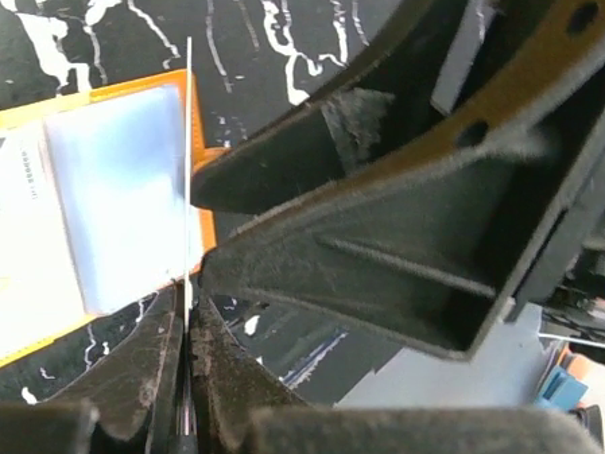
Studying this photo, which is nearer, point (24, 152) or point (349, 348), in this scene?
point (24, 152)

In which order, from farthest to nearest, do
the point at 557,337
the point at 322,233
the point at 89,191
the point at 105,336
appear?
the point at 557,337 → the point at 105,336 → the point at 89,191 → the point at 322,233

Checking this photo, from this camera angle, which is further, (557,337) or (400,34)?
(557,337)

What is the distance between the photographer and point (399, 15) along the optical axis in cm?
20.5

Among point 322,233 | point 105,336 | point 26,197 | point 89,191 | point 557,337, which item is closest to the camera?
point 322,233

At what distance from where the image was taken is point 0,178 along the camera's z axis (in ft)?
0.689

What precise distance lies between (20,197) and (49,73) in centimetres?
5.3

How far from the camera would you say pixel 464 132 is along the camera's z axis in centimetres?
15.3

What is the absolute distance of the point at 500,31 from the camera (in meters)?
0.188

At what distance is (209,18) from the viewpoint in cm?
28.7

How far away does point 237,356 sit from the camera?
97 mm

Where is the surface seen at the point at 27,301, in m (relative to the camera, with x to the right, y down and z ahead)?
(-0.115, 0.031, 0.229)

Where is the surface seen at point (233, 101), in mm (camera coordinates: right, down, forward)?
(-37, -67, 310)

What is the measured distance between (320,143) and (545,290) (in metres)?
0.083

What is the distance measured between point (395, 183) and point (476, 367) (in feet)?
1.802

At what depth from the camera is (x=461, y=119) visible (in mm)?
156

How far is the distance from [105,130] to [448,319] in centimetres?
15.5

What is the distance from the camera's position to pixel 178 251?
288 mm

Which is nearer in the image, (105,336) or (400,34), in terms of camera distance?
(400,34)

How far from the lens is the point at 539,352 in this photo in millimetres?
812

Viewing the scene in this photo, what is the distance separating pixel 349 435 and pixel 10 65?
0.747 feet

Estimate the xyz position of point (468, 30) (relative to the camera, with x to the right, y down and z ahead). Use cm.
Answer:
(5.3, -6.4, 20.2)

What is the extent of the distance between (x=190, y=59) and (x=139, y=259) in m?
0.101
